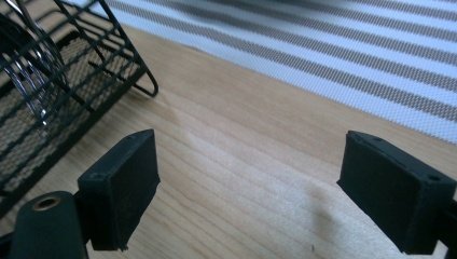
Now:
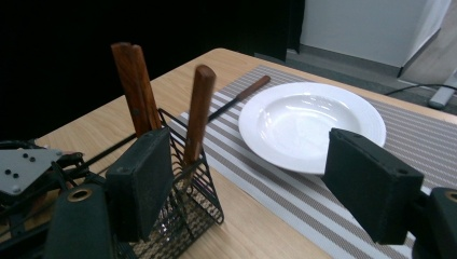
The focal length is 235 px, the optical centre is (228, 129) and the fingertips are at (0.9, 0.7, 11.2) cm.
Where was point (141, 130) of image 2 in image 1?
out of view
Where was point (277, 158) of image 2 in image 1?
out of view
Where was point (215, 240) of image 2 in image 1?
[143, 117]
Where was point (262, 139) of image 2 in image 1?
out of view
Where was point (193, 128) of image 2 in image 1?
out of view
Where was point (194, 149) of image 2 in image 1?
out of view
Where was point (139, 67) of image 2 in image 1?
out of view
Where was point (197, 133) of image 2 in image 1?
out of view
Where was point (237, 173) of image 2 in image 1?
[173, 26]
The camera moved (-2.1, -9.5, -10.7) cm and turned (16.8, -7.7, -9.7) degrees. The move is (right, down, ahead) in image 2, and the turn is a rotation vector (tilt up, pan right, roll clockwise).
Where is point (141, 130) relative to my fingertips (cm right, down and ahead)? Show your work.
Match in image 1: out of view, so can't triangulate
Depth by eye: about 22.6 cm
Right of the camera = (x - centre x) * depth / focal length = (141 - 228) * 22.6 / 235 = -8.4 cm
Down from the camera = (y - centre y) * depth / focal length = (130 - 129) * 22.6 / 235 = 0.1 cm
Offset = (right, down, depth) - fingertips = (-8.4, 0.1, 22.6) - (0.9, 0.7, 11.2) = (-9.3, -0.6, 11.4) cm
Would closing now pinch that exact spot? no
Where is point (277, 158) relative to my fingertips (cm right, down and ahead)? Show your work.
Match in image 1: out of view, so can't triangulate
Depth by eye: about 31.0 cm
Right of the camera = (x - centre x) * depth / focal length = (277 - 228) * 31.0 / 235 = 6.5 cm
Down from the camera = (y - centre y) * depth / focal length = (158 - 129) * 31.0 / 235 = 3.8 cm
Offset = (right, down, depth) - fingertips = (6.5, 3.8, 31.0) - (0.9, 0.7, 11.2) = (5.6, 3.1, 19.8) cm
Would closing now pinch that exact spot? no
